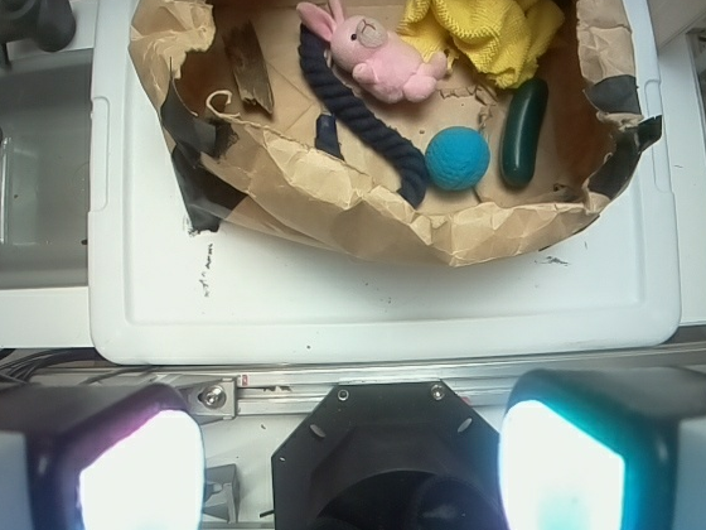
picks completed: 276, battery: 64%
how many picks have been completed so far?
276 picks
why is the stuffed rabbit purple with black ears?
it's actually pink, ears included
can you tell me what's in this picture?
a torn brown paper bag on a white plastic surface holds a pink plush toy, a dark twisted rope, a blue ball, a yellow cloth and a dark green elongated object, with parts of a gripper along the bottom.
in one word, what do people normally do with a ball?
play
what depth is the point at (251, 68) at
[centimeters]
27.5 centimeters
